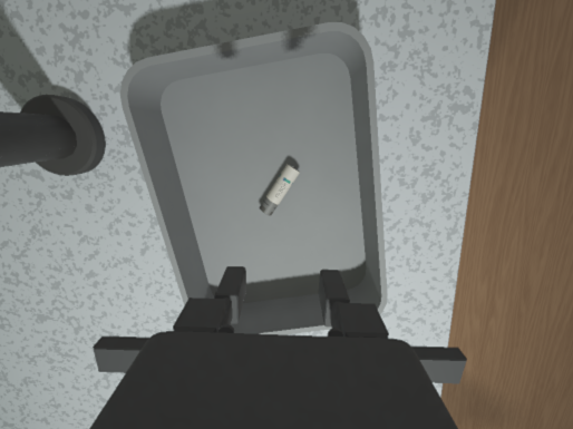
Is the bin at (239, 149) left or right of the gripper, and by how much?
left: 6 cm
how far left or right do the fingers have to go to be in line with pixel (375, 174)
right: 9 cm
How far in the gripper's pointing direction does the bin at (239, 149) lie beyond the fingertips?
roughly 22 cm
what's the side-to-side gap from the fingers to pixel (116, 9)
left: 18 cm
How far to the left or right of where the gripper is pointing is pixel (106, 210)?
left: 24 cm
